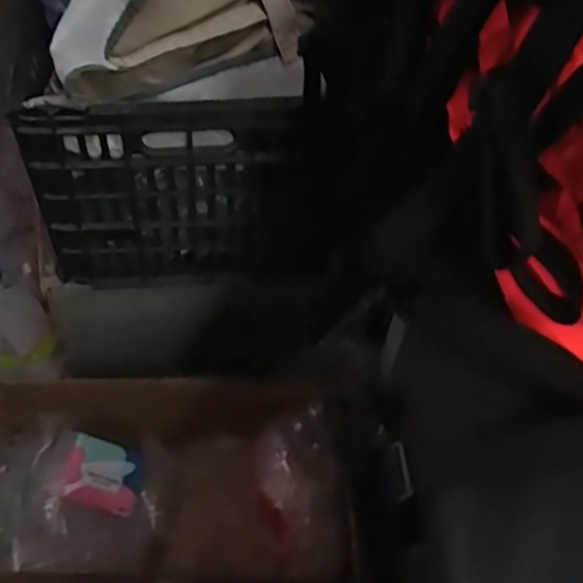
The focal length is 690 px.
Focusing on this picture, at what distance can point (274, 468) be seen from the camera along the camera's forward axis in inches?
33.45

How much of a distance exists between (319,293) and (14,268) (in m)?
0.641

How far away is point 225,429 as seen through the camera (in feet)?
3.212

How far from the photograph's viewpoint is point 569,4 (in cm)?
33.2

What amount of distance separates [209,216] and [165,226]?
1.96 inches

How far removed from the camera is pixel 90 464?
0.942 meters

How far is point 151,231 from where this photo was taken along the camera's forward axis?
0.751m

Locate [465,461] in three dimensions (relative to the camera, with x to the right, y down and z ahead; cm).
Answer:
(9.7, 9.5, 40.3)

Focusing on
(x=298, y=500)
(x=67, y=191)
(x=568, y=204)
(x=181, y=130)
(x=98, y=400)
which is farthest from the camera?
(x=98, y=400)

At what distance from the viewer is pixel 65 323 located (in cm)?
88.9

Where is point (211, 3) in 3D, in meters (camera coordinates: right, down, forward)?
(-0.079, -0.285, 0.668)

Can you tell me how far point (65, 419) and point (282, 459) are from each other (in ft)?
0.980

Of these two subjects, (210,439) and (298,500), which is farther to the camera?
(210,439)

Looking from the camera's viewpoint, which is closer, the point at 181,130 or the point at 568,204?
the point at 568,204

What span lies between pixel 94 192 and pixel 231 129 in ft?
0.540

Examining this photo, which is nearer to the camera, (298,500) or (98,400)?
(298,500)

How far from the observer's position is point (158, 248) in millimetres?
779

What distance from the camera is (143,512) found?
0.982 m

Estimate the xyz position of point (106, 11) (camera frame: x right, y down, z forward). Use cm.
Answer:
(-17.6, -26.6, 63.7)

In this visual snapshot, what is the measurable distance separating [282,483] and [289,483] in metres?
0.011

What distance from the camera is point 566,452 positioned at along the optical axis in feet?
1.274

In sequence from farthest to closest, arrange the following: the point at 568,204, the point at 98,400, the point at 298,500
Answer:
1. the point at 98,400
2. the point at 298,500
3. the point at 568,204

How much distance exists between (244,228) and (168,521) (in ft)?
1.442
